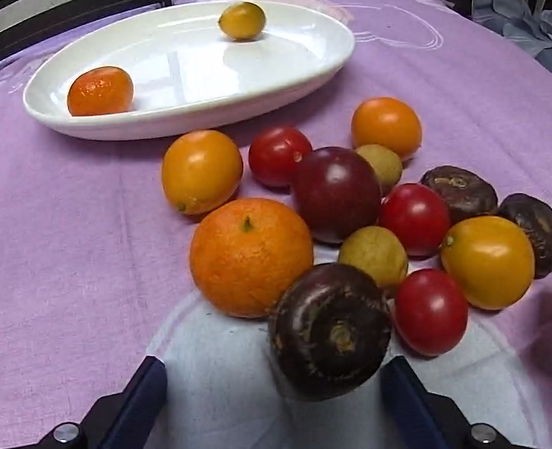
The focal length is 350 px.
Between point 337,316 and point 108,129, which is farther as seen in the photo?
point 108,129

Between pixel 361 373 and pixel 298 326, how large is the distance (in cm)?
2.4

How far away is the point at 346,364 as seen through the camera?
0.093 m

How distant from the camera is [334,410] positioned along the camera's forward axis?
0.345ft

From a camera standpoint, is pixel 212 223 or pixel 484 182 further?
pixel 484 182

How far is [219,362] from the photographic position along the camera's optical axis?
0.116m

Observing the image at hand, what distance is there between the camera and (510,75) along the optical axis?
0.946ft

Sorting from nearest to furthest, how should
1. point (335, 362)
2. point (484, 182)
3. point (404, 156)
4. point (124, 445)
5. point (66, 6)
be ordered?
point (124, 445) < point (335, 362) < point (484, 182) < point (404, 156) < point (66, 6)

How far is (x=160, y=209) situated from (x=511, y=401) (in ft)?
0.578

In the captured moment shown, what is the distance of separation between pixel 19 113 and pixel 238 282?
27.6 cm

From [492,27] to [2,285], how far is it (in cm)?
122.0

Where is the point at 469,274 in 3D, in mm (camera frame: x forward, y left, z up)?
(116, -72, -17)

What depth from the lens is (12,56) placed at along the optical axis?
34.4 centimetres

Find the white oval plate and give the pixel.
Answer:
(194, 125)

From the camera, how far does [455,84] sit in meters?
0.256

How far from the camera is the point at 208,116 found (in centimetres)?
17.0

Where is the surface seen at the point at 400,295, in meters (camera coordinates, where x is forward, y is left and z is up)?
(0.115, -0.043, -0.023)

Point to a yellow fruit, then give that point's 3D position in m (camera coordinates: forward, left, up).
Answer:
[242,20], at (0.285, 0.030, 0.189)

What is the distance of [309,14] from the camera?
290mm
